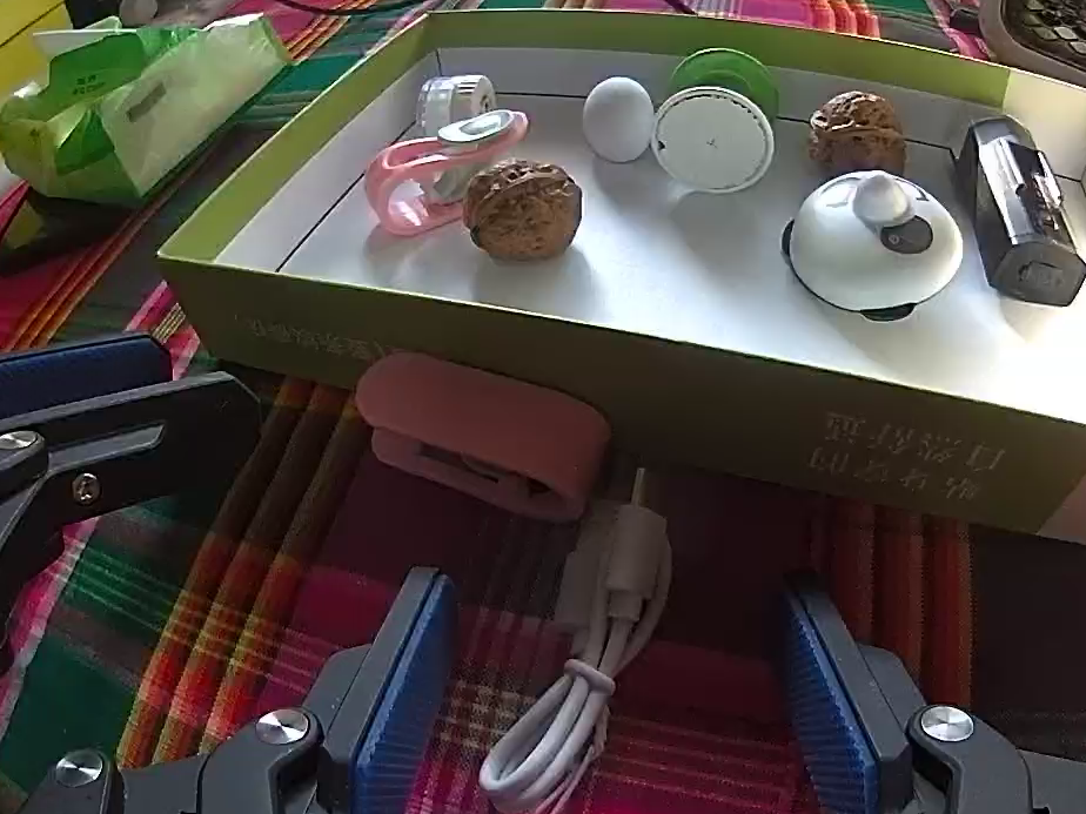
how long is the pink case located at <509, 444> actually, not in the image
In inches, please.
1.9 in
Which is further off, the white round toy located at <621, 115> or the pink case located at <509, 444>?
the white round toy
